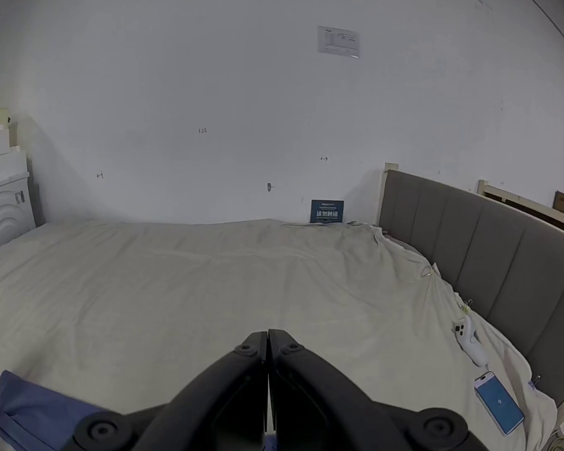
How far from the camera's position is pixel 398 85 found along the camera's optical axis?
104.3 centimetres

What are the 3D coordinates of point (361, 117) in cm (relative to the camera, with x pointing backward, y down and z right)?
(-109.7, -55.7, 41.4)

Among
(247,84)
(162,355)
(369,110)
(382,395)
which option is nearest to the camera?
(382,395)

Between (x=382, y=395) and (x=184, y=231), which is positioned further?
(x=184, y=231)

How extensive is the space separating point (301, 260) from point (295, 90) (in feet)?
2.673

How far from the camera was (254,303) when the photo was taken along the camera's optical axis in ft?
1.855

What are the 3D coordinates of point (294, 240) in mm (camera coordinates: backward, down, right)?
(-948, 59, 49)

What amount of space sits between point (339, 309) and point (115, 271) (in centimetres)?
68.4

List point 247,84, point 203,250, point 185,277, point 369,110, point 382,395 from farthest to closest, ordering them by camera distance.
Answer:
point 369,110 > point 247,84 > point 203,250 > point 185,277 > point 382,395

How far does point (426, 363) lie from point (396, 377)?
8.0 cm

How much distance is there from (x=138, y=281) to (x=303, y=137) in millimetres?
953

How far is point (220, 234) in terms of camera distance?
39.31 inches

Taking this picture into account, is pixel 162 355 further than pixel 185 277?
No

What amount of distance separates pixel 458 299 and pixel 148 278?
892mm

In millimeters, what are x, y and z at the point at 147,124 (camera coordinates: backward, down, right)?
(-1023, -526, -685)

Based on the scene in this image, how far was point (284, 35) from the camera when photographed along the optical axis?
932mm

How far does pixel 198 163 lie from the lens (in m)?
1.115

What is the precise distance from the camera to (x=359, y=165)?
1.181 metres

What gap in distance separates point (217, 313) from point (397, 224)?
827 millimetres

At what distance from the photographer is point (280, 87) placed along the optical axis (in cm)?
102.7

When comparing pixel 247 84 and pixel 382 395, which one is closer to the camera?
pixel 382 395

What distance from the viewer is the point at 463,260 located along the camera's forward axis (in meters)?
0.553

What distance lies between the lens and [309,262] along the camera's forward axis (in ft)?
2.520
